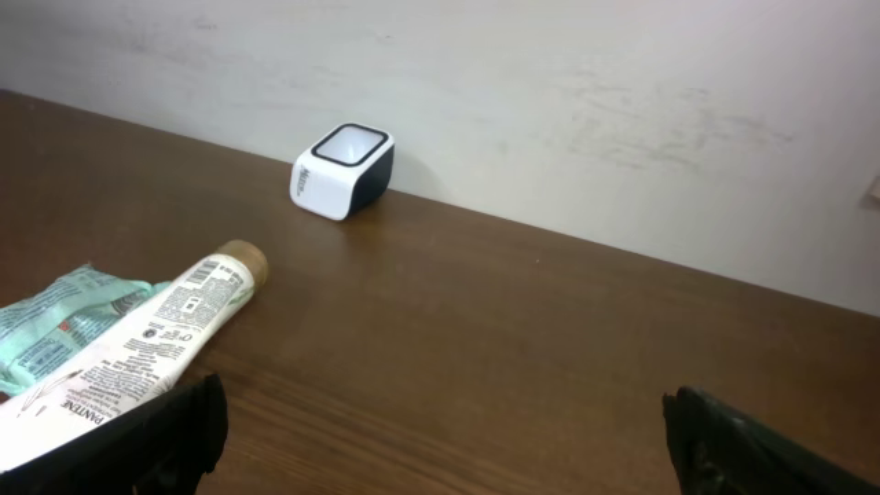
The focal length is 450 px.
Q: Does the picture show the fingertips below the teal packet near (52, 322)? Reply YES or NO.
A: YES.
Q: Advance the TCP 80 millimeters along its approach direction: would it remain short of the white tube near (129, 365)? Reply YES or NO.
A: YES.
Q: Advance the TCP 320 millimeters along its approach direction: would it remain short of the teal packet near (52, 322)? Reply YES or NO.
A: NO.
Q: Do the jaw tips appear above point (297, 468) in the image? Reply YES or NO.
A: YES.
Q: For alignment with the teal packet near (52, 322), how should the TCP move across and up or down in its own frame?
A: Left 23.6 centimeters, then down 8.4 centimeters.
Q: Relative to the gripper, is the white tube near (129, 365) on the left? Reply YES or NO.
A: YES.
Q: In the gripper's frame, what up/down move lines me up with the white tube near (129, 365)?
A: Down 10.5 centimeters.
